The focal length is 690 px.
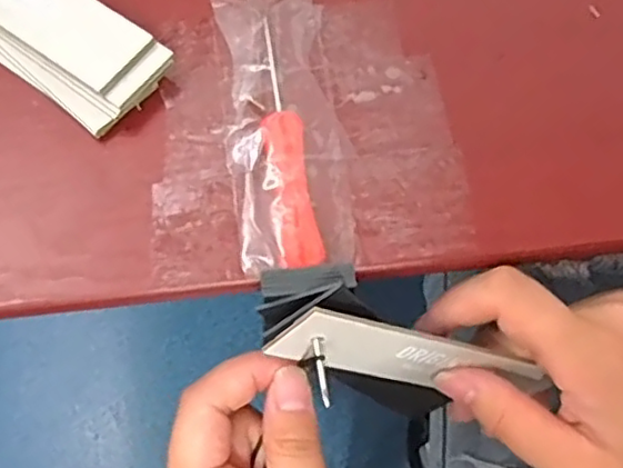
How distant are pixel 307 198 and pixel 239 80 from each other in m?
0.060

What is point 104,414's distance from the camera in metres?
0.985

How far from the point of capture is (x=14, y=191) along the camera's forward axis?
0.252m

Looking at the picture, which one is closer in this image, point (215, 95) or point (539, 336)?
point (539, 336)

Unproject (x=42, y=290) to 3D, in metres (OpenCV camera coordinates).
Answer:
(-0.095, 0.020, 0.237)

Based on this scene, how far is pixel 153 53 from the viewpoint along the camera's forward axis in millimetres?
265

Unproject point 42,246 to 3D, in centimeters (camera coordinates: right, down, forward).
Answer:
(-9.8, 0.4, 24.3)

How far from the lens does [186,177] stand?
0.258m

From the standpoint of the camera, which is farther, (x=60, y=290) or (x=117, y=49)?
(x=117, y=49)

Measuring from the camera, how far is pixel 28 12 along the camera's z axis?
268mm

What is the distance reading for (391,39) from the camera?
282mm

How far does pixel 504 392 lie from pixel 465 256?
5.3 cm

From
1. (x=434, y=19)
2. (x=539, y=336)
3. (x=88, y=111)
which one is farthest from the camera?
(x=434, y=19)

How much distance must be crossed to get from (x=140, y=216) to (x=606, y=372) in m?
0.169

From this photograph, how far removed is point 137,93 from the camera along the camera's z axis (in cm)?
26.1

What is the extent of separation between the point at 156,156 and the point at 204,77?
4.0 centimetres

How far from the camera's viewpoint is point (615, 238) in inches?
9.71

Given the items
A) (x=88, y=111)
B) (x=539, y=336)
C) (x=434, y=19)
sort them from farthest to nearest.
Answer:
(x=434, y=19) → (x=88, y=111) → (x=539, y=336)

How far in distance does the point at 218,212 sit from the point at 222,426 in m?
0.076

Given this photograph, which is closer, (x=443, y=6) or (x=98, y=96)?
(x=98, y=96)

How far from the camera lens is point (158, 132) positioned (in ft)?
0.872

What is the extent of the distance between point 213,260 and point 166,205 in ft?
0.096

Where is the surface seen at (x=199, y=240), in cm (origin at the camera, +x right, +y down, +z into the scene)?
(-4.1, 0.2, 24.7)
